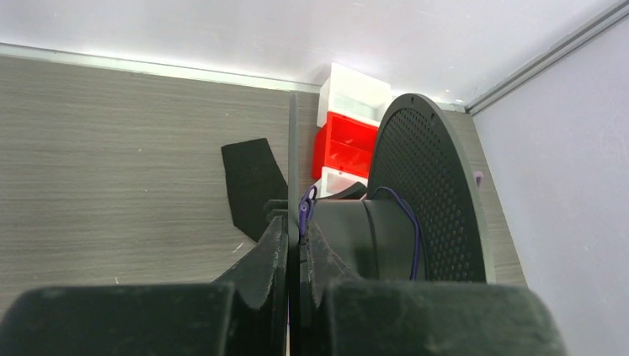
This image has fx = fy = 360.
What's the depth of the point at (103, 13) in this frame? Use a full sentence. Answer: As far as I can tell, the point at (103, 13) is 56.1 cm from the camera.
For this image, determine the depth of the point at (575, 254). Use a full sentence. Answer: The camera is separated from the point at (575, 254) by 80.2 cm.
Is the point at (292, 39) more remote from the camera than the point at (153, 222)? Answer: Yes.
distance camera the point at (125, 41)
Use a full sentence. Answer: As far as I can tell, the point at (125, 41) is 61.9 cm from the camera.
